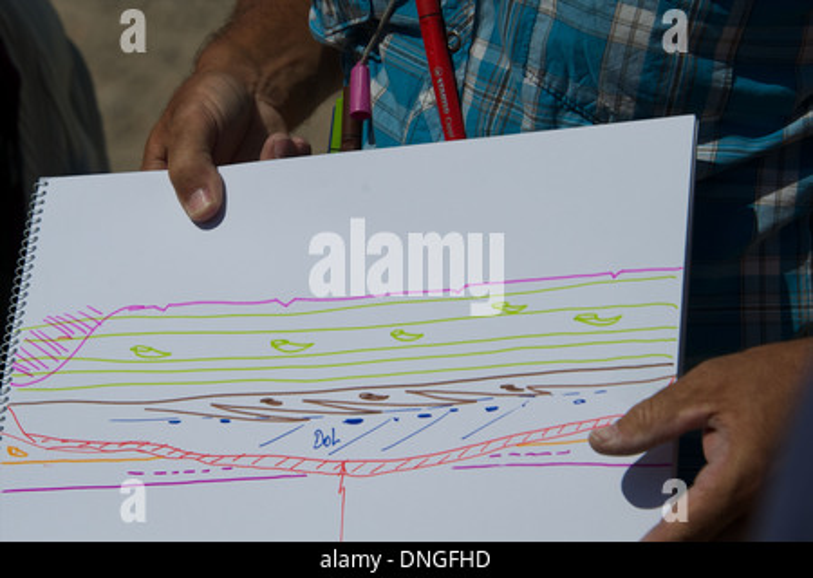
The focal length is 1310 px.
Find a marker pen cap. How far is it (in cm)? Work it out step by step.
Location: (360, 93)
Opposite edges: (360, 62), (360, 120)
Size in the image = 120 - 62 = 58 px
Actual size ≈ 2.7 cm
Depth = focal length · actual size / size in the image = 1310 · 2.7 / 58 = 61.0 cm
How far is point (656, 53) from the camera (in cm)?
51.6
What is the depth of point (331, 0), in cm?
61.4
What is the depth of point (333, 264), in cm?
53.5
